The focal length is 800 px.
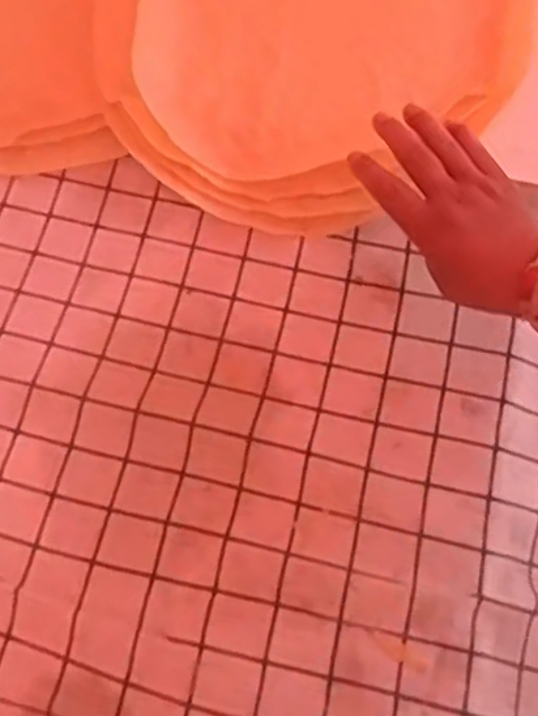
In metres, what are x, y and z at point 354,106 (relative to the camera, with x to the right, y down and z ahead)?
(0.069, -0.202, 0.617)

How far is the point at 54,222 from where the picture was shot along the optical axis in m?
0.65

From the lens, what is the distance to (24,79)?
0.68 meters

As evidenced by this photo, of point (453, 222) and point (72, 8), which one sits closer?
point (453, 222)

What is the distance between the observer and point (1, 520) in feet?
1.89

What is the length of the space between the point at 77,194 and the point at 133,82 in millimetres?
102

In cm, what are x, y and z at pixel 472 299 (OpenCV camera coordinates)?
(13.5, -4.0, 52.3)

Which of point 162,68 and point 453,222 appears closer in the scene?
point 453,222

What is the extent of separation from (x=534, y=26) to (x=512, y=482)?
377mm

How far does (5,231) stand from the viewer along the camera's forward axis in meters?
0.66

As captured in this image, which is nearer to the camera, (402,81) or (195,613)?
(195,613)

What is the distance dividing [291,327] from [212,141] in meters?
0.17

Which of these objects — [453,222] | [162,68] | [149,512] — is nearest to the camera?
[453,222]

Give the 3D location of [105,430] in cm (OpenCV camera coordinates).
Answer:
(-11.6, 4.9, 59.0)

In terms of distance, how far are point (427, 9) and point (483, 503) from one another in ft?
1.34

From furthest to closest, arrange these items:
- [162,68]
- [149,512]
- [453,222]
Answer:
[162,68] > [149,512] > [453,222]

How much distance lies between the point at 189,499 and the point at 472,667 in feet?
0.69

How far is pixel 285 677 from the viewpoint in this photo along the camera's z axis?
532 mm

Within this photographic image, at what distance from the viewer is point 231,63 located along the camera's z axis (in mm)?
644

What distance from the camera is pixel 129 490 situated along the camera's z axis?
57.5cm

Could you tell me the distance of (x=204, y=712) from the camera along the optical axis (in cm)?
53.1

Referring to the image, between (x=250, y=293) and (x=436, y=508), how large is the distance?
0.21m

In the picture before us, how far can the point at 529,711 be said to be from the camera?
537 millimetres
